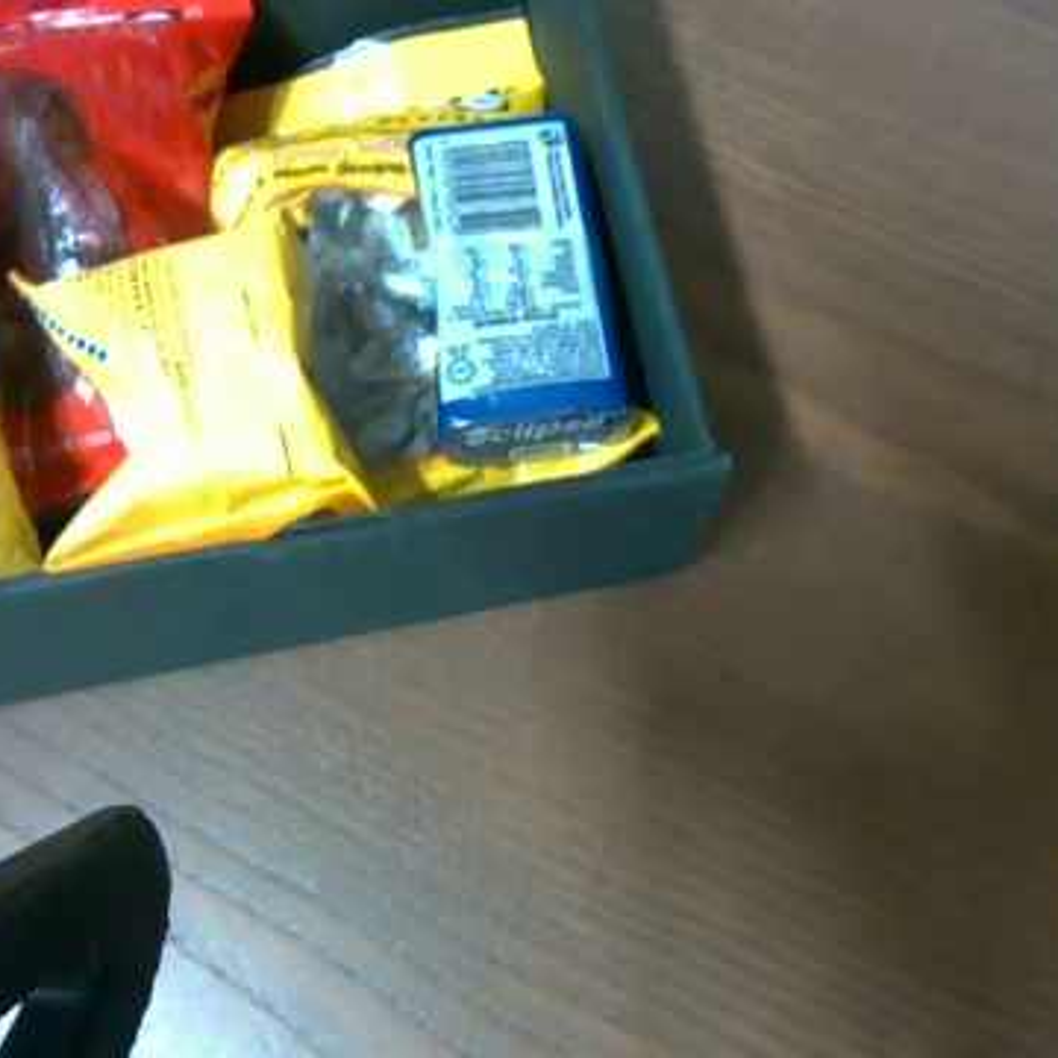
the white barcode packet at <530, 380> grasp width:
0.03 m
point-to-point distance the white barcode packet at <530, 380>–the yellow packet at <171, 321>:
0.07 m
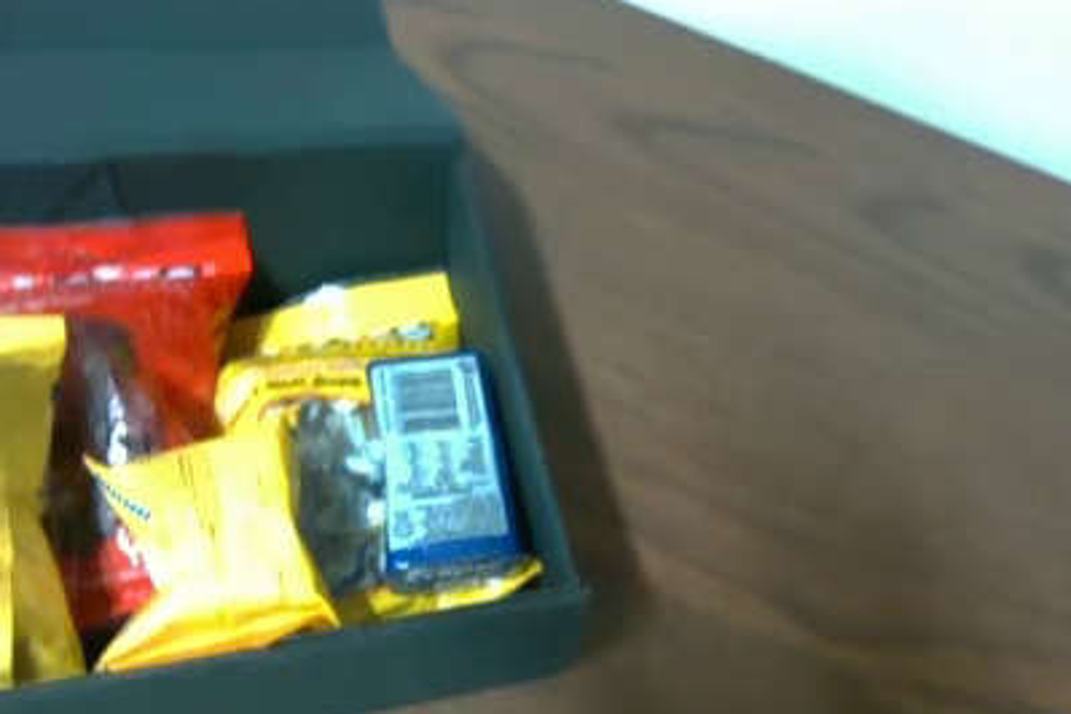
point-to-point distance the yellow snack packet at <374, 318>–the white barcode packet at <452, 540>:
0.13 m
